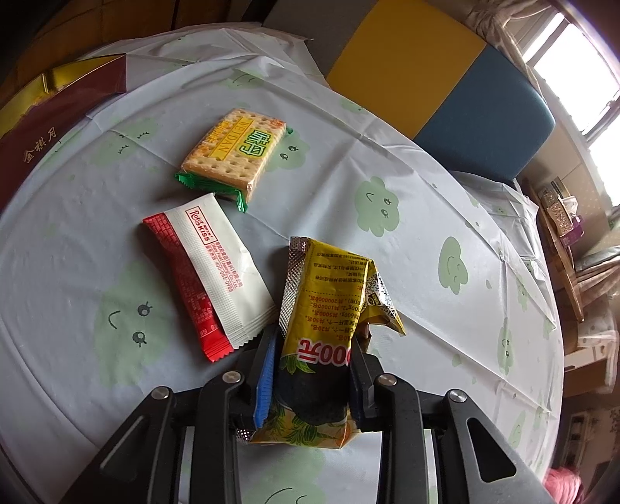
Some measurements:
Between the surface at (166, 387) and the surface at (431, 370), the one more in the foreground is the surface at (166, 387).
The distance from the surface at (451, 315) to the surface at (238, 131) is twenty-two centimetres.
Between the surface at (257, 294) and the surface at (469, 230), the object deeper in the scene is the surface at (469, 230).
